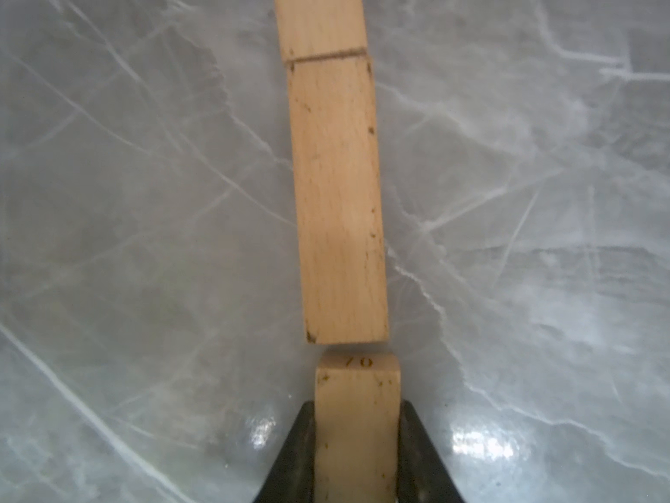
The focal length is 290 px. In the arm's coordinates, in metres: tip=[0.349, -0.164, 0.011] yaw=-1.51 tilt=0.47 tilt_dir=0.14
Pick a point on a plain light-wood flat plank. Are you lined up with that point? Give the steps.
Plain light-wood flat plank: pixel (357, 381)
Going straight down, the gripper lands at: (354, 419)
Error right in the image ≈ 0.001 m
Error up in the image ≈ 0.016 m
Image right, in the arm's axes = (cos(yaw), sin(yaw)) = (cos(-1.51), sin(-1.51)) = (0.061, -0.998)
Image up, in the arm's axes = (-sin(yaw), cos(yaw)) = (0.998, 0.061)
Move = error right × image right + error up × image up = 0.001 × (0.061, -0.998) + 0.016 × (0.998, 0.061) = (0.016, 0.000) m
Target = tip + move = (0.349, -0.164) + (0.016, 0.000) = (0.365, -0.164) m
Length of the move = √(0.016² + 0.000²) = 0.016 m
Lined up (within 0.02 m)? 0.016 < 0.02, so yes
